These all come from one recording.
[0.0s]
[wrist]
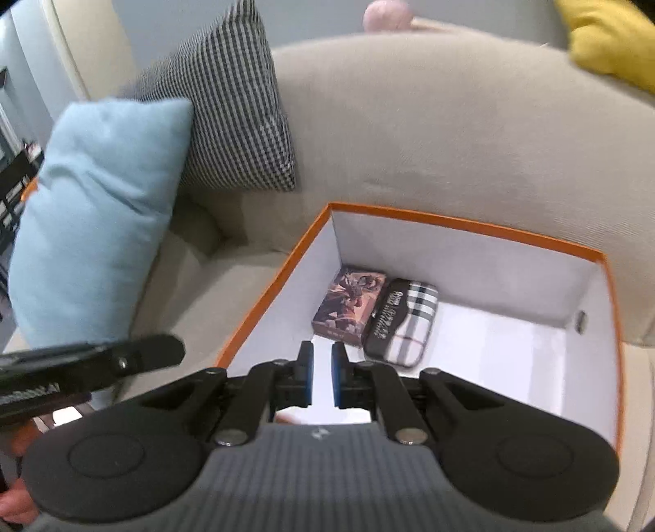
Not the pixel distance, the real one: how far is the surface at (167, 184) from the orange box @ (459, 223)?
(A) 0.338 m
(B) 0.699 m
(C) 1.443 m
(A)

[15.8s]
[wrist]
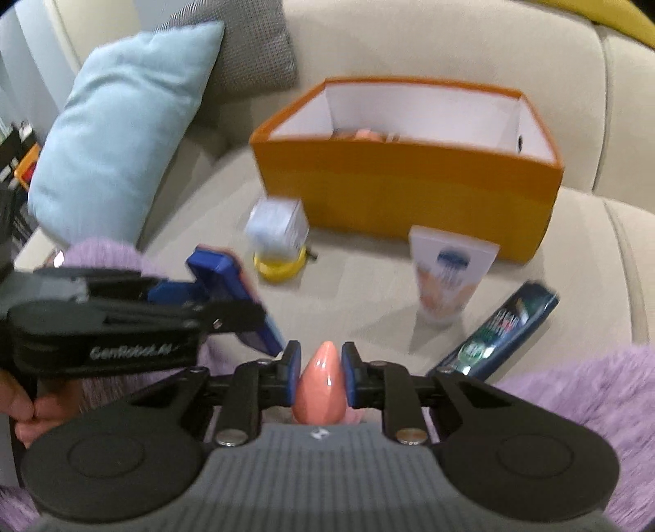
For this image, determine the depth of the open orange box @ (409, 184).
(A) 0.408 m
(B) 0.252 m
(B)

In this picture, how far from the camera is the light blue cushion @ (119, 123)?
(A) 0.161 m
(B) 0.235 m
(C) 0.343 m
(C)

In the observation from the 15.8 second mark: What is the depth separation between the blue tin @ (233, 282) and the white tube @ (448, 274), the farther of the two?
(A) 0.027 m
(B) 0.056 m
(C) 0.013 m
(A)

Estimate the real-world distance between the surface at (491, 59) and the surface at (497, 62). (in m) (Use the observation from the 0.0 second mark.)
0.007 m

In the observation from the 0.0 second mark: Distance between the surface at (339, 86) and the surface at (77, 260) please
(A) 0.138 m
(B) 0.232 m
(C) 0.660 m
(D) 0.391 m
(D)

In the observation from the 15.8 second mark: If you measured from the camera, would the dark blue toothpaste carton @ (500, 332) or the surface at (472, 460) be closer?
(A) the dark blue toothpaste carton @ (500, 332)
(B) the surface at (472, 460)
(B)

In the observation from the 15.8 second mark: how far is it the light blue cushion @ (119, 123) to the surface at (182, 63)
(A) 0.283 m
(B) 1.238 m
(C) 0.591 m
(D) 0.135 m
(D)

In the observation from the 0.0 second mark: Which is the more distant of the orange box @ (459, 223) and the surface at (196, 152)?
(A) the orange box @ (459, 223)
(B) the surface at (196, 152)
(B)

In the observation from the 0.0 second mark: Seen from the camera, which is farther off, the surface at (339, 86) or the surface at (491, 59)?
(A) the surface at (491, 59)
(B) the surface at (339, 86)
(B)

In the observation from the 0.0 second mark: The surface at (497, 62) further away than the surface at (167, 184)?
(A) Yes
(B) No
(B)

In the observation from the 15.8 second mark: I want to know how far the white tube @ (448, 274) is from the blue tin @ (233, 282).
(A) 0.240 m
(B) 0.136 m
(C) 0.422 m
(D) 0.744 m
(B)

